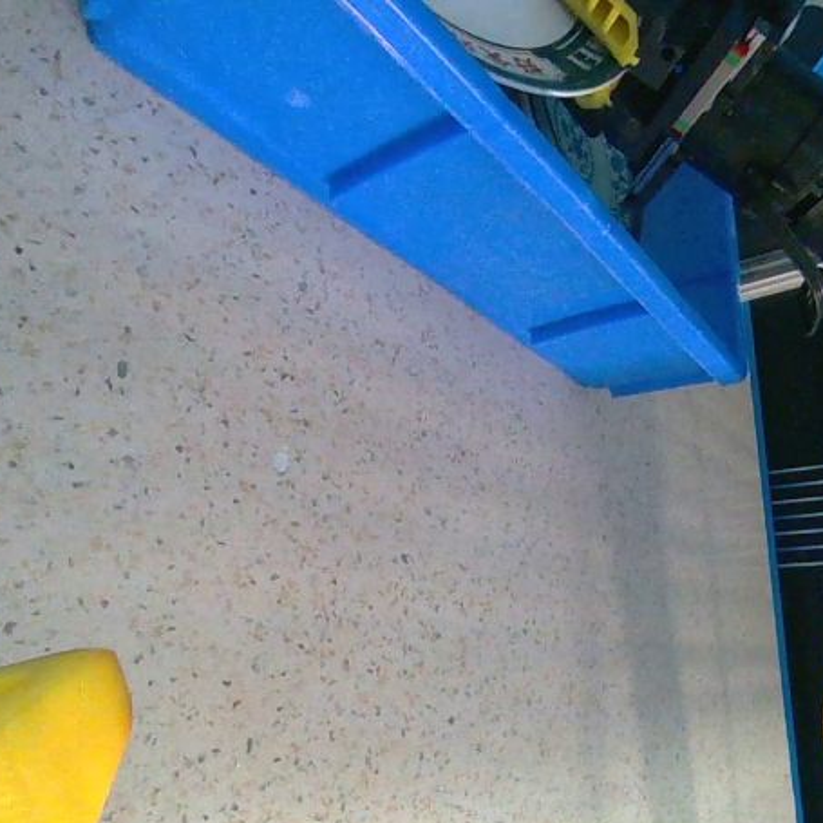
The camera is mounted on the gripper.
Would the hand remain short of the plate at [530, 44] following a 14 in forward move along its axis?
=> Nope
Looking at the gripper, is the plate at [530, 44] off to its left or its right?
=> Right
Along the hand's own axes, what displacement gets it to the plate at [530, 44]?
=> Right 0.8 in, then up 3.3 in, then forward 9.6 in
